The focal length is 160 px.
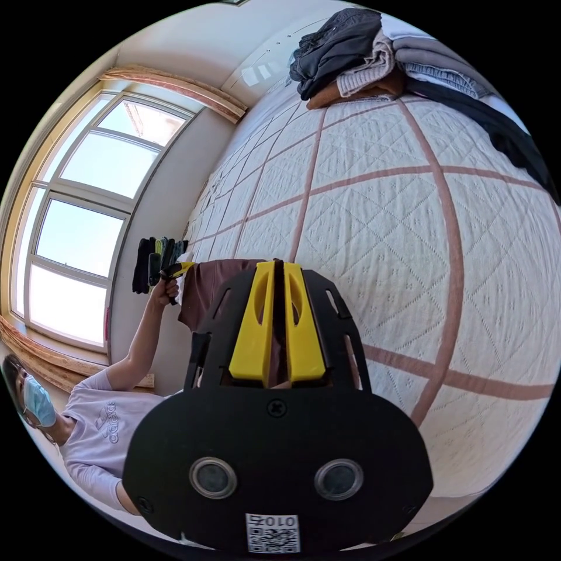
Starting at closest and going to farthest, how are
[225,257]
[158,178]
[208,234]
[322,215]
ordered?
[322,215] → [225,257] → [208,234] → [158,178]

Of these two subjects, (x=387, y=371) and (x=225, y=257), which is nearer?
(x=387, y=371)

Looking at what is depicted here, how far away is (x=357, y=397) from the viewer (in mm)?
47

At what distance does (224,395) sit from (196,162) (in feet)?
6.103

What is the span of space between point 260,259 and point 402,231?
21.6cm

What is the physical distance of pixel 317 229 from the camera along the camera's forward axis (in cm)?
20.2

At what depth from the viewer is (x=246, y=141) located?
0.676 m

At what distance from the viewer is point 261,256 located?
28.0cm

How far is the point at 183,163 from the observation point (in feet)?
3.710

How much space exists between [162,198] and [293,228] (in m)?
1.522

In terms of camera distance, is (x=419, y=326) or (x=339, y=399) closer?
(x=339, y=399)

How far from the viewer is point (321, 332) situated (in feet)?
0.242

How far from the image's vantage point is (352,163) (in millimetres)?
181

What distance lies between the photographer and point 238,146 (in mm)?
788

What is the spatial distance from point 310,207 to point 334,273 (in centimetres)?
11.5

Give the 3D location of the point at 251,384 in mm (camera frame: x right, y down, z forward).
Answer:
(-12, 40, 59)

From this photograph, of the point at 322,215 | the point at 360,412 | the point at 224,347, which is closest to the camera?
the point at 360,412

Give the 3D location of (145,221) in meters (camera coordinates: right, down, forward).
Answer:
(-1.154, -0.547, 1.044)

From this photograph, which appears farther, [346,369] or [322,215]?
[322,215]

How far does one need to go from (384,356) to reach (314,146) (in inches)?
14.34

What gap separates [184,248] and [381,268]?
1.124 metres

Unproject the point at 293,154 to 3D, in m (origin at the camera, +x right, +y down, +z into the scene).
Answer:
(0.027, -0.294, 0.300)

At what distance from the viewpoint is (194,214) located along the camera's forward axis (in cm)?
108.0
